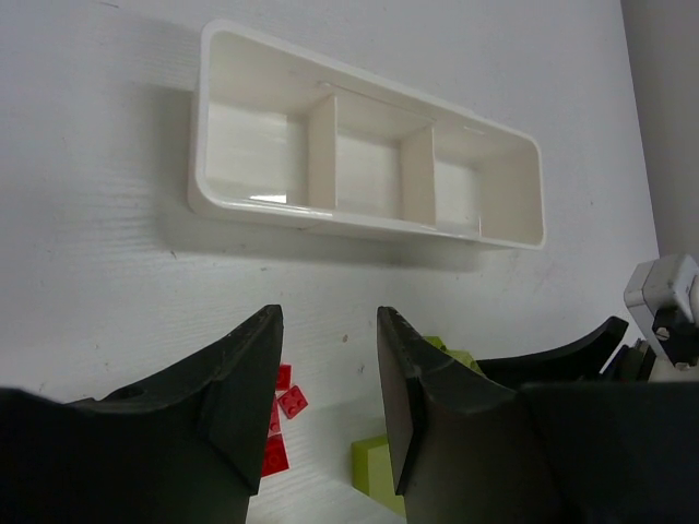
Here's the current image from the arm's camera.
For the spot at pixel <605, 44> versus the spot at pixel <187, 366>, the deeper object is the spot at pixel <605, 44>.
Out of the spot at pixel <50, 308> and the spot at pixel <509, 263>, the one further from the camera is the spot at pixel <509, 263>.
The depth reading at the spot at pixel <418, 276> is 353 millimetres.
